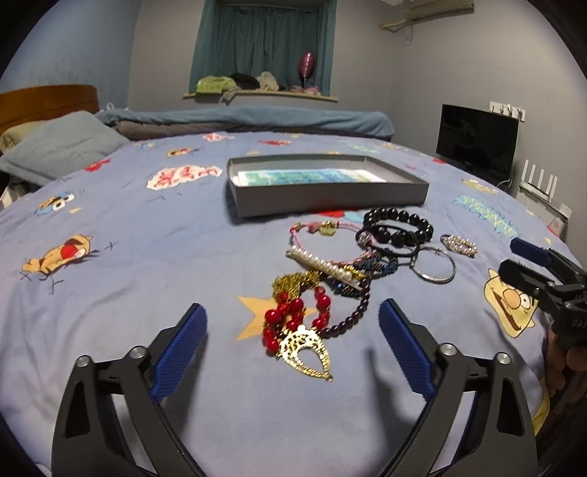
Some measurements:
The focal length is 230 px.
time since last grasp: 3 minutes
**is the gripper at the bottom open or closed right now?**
open

**Estimate how far from the lens the pearl-lined clip at (323,262) is. (in inches)**
Approximately 6.7 in.

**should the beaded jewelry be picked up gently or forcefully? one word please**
gently

**Give the 3D distance separating the flat gold filigree pendant at (306,349) and the bedspread at (147,264). (in inches)**
It comes to 5.8 in.

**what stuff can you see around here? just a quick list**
jewelry, a shallow box, a bed, pillow, curtains, a black screen

**So how far away from us is the point at (415,155) in this picture (inches)?**
The point at (415,155) sits about 32.0 in away.

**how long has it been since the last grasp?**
3 minutes

**What's the difference between how far the point at (432,114) is and how far the bedspread at (147,264) is from the camera (inches)?**
by 55.7 in

